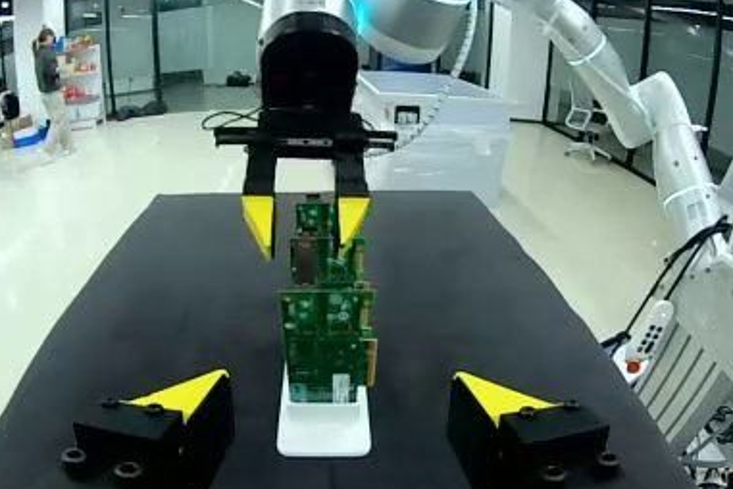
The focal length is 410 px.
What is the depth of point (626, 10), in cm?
354.3
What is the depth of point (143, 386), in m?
0.355
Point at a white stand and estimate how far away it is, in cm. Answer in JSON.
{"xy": [316, 432], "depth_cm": 32.2}
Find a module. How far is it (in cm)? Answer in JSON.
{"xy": [329, 303], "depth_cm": 27.5}
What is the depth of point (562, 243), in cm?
243.9
